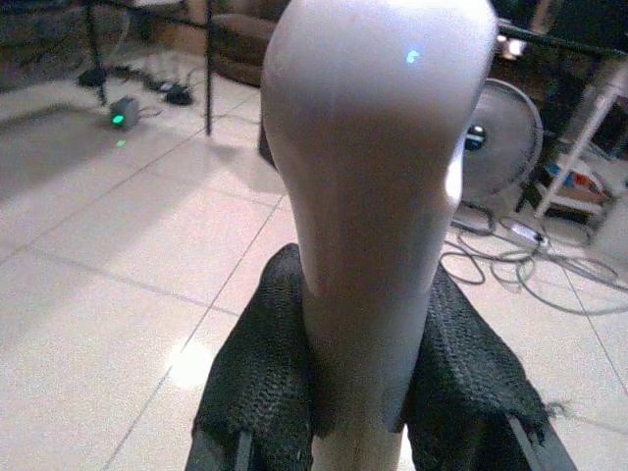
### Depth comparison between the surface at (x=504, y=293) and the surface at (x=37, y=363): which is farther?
surface at (x=504, y=293)

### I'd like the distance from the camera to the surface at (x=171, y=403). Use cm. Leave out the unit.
74.1

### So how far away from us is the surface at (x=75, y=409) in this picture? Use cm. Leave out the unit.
70.2

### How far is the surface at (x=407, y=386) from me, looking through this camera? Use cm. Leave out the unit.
6.8

